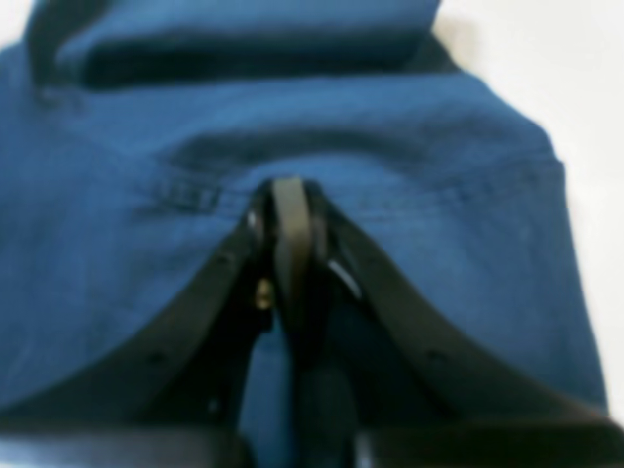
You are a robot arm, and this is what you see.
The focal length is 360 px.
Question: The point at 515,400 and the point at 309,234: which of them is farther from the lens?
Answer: the point at 309,234

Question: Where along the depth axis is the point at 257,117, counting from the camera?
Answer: roughly 4.8 inches

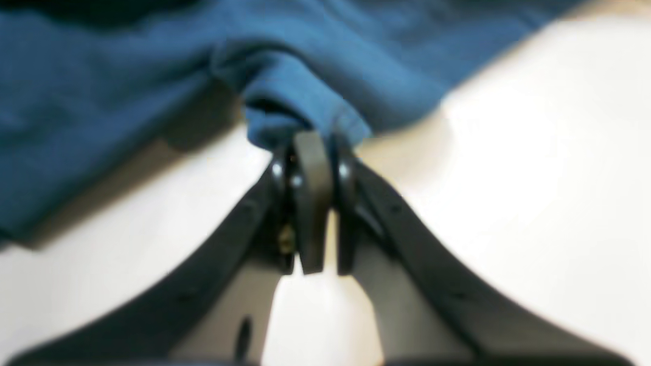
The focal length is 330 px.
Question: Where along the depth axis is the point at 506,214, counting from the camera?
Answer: roughly 7.4 inches

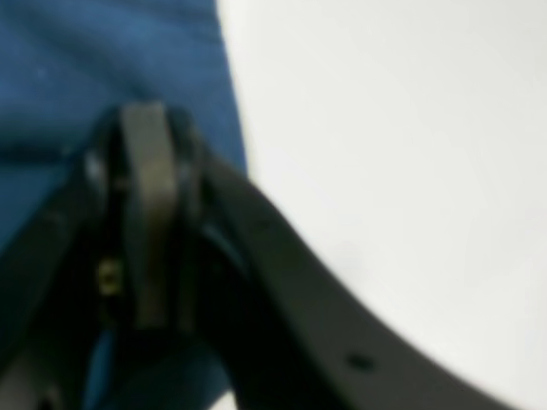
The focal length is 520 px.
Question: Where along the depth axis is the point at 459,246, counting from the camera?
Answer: roughly 5.0 inches

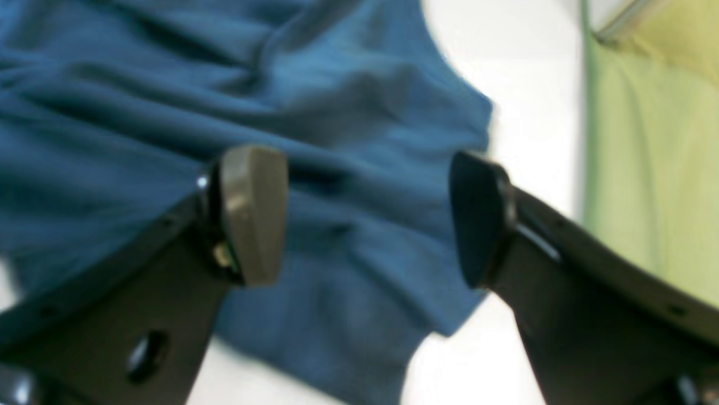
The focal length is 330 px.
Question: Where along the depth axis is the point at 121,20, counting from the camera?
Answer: roughly 7.5 inches

